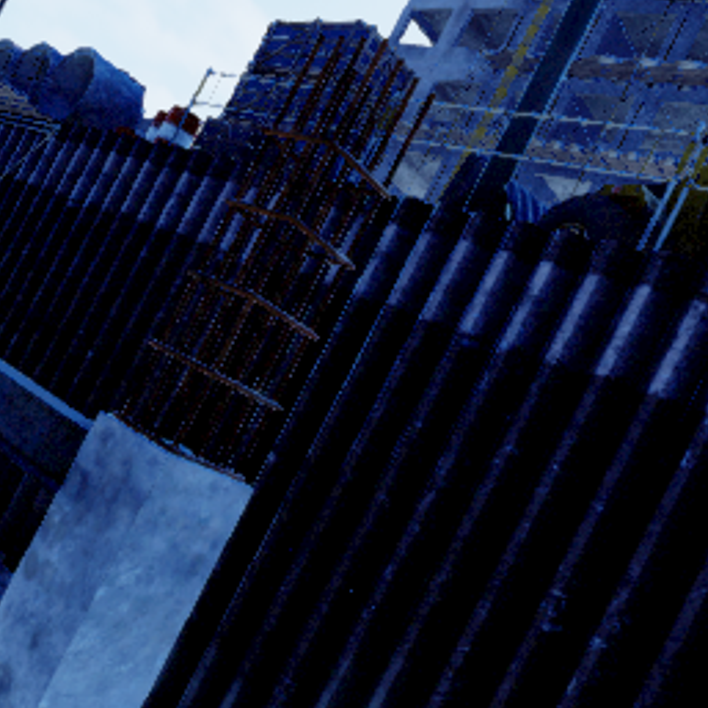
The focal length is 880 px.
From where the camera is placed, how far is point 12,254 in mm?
14508

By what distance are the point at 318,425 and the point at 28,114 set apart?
923cm

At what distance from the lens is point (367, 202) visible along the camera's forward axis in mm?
10198

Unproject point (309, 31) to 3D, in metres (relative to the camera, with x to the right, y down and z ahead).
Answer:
(-0.70, -4.79, 13.51)

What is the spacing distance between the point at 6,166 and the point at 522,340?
36.6 ft

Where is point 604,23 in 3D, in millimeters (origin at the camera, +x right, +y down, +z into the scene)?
(10918, -14439, 40502)

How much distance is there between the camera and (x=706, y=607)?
6622 millimetres

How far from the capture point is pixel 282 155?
4.35 m

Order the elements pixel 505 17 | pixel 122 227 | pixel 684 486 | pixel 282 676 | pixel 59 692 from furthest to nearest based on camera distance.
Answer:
pixel 505 17 → pixel 122 227 → pixel 282 676 → pixel 684 486 → pixel 59 692

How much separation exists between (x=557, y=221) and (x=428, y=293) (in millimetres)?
4267

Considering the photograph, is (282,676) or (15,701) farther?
(282,676)

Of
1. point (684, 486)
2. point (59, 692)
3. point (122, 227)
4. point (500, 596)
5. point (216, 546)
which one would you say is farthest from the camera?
point (122, 227)

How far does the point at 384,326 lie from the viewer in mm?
9367

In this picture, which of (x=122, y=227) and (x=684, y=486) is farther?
(x=122, y=227)

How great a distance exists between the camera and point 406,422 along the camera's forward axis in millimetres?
8904

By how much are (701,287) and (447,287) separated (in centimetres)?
247

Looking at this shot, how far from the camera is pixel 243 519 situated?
943 centimetres

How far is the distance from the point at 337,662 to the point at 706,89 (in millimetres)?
34140

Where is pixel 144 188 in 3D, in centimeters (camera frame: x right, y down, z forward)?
(-313, -241, 1305)

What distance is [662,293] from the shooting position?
309 inches

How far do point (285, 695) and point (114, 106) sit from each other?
39.5 feet

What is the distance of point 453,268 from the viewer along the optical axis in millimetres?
9142

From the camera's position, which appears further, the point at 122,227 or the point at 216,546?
the point at 122,227
